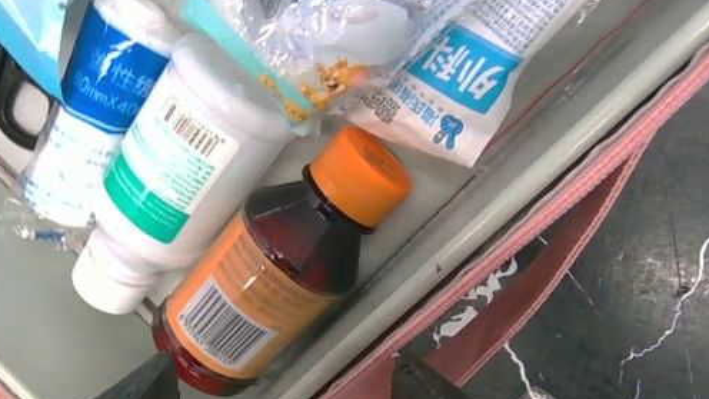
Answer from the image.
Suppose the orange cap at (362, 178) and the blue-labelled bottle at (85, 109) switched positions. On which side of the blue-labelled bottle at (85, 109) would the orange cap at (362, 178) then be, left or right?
Left

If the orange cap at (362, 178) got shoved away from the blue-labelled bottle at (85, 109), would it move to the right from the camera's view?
Yes

